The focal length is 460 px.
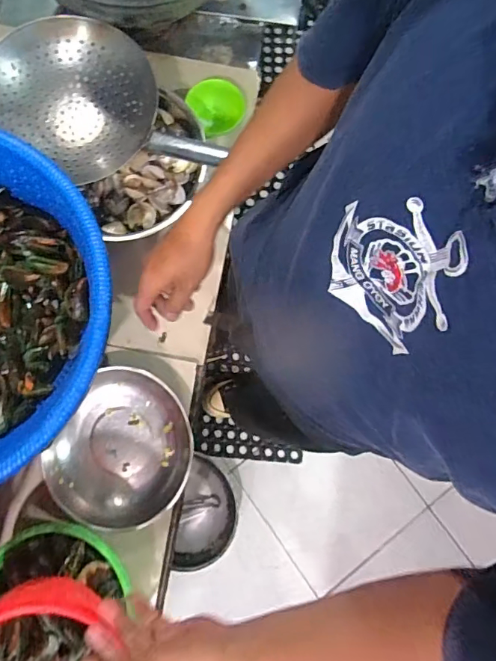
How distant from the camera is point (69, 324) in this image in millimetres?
706

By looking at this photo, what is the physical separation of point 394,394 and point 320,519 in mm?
1302

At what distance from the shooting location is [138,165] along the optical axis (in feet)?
2.40

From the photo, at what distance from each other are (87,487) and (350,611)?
498mm

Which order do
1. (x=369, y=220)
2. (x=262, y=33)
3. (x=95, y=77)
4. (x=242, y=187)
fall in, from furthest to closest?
1. (x=262, y=33)
2. (x=95, y=77)
3. (x=242, y=187)
4. (x=369, y=220)

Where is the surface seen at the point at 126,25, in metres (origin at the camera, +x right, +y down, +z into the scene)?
(-0.205, -0.516, 0.670)

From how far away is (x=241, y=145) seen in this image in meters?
0.42

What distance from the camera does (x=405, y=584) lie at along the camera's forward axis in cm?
44.2

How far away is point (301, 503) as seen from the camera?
151.2cm

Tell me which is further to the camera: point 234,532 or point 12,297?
point 234,532

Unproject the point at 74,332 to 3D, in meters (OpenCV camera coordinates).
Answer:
(-0.281, -0.002, 0.706)

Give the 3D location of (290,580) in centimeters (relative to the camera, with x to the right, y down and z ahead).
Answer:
(8.9, 65.9, 145.0)

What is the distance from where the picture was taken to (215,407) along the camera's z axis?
1.45 m

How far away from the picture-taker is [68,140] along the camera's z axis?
0.71 m

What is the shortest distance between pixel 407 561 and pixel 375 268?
1386 mm

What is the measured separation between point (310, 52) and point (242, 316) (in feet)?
0.91

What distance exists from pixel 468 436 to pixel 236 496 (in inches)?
51.67

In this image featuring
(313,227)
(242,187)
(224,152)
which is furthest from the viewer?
(224,152)

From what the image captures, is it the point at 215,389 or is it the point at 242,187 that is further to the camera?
the point at 215,389

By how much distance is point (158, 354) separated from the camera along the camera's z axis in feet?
2.80

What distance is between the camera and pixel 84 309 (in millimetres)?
681

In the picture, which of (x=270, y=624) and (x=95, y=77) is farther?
(x=95, y=77)

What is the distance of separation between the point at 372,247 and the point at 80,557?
63.2 centimetres
